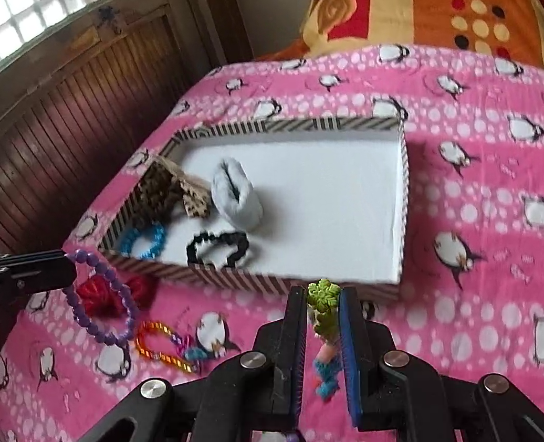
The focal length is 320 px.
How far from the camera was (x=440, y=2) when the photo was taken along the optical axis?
1.438ft

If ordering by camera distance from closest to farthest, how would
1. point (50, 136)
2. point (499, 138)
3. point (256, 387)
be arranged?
point (256, 387), point (499, 138), point (50, 136)

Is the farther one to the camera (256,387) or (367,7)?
(367,7)

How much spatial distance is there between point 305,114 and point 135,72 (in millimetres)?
437

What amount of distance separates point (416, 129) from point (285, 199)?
0.199 m

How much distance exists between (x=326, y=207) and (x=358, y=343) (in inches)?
10.42

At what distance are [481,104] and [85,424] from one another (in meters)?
0.614

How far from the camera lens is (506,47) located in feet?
1.270

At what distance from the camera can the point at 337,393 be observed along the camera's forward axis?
0.701ft

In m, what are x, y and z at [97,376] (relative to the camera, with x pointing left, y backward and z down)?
(0.186, -0.274, 0.159)

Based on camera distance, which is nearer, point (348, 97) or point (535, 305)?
point (535, 305)

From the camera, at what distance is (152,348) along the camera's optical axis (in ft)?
0.925

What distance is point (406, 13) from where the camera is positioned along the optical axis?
0.465 metres

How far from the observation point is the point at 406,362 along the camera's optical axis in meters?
0.069

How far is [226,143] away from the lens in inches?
18.22

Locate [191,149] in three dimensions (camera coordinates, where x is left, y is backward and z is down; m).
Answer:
(0.126, -0.485, -0.109)

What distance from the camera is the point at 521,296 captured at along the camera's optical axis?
0.691ft

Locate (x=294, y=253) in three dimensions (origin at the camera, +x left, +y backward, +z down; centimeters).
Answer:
(-2.2, -30.9, 3.1)

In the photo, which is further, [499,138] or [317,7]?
[317,7]

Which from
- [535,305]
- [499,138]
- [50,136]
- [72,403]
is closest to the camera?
[535,305]

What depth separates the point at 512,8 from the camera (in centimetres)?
37.6

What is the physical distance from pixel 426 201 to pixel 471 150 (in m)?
0.106

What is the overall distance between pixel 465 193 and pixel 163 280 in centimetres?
33.7
